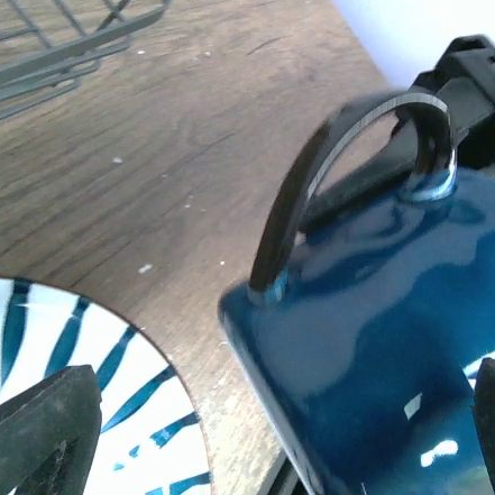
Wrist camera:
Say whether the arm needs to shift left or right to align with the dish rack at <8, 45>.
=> Looks like left.
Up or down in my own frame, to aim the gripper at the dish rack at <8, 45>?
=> Shift up.
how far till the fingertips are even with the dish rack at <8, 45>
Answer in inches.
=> 9.1 in more.
